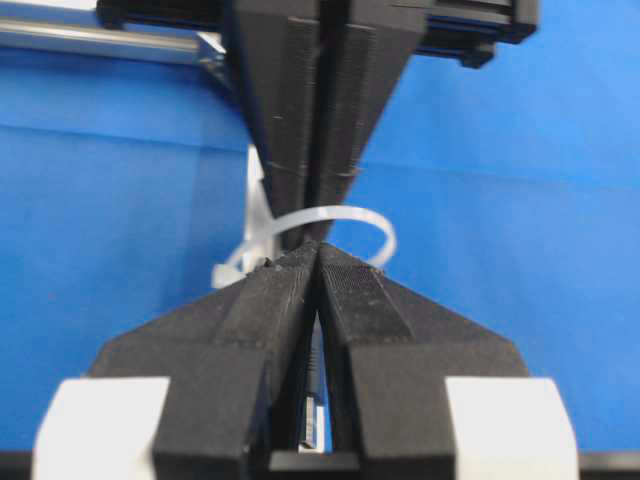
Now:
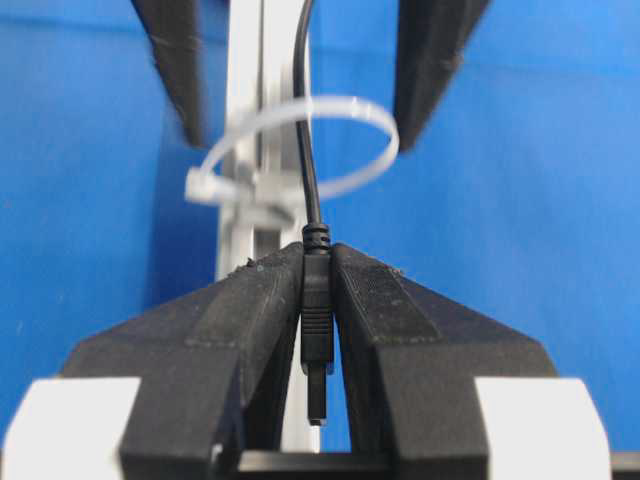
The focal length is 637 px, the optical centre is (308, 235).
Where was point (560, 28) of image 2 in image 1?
[532, 142]
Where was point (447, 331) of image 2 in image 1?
on the gripper
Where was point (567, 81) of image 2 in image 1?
[540, 188]
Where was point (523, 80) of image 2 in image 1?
[501, 188]
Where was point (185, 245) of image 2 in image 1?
hidden
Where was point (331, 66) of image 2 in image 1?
hidden
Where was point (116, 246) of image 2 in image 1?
hidden
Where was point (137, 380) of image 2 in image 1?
on the gripper
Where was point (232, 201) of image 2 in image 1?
hidden
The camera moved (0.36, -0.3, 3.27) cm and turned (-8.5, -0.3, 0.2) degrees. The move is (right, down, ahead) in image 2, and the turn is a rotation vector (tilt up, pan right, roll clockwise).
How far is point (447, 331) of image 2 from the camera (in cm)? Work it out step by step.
Same point in image 1: it moves with the camera, so can't triangulate
Estimated depth: about 8.1 cm
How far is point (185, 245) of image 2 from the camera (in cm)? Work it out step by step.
Same point in image 1: hidden, so can't triangulate
Estimated depth: about 21.5 cm
